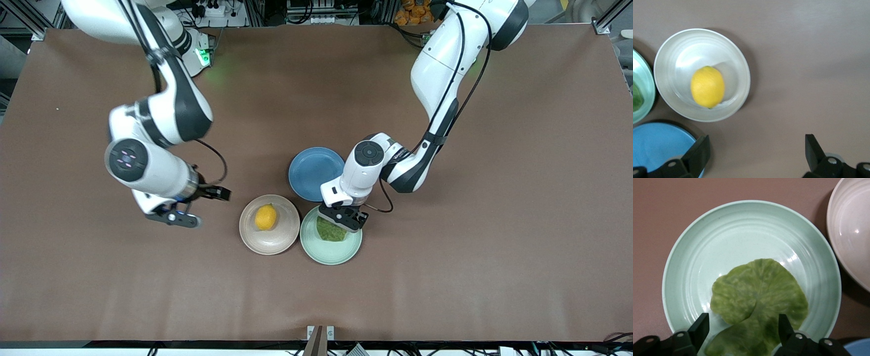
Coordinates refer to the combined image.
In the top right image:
Operator: the ridged beige plate at (683,47), width
Give it in cm.
Robot: 19.3 cm
